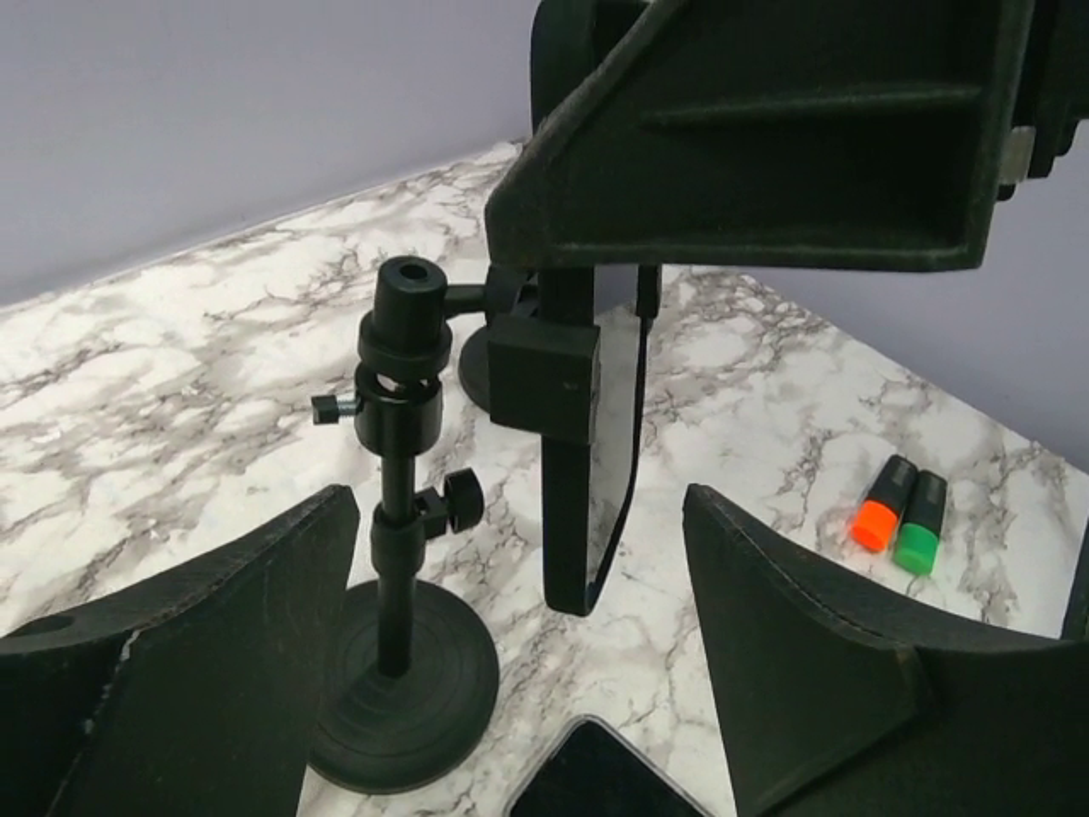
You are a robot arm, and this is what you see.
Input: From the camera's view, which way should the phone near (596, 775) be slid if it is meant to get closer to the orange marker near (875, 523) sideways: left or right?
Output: right
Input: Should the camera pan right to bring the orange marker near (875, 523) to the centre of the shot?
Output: yes
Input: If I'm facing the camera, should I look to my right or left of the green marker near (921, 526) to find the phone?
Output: right
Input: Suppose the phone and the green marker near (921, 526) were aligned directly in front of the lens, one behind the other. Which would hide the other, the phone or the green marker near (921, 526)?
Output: the phone
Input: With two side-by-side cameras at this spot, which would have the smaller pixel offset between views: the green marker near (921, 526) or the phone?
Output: the green marker
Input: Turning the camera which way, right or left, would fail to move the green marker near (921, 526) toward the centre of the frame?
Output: left
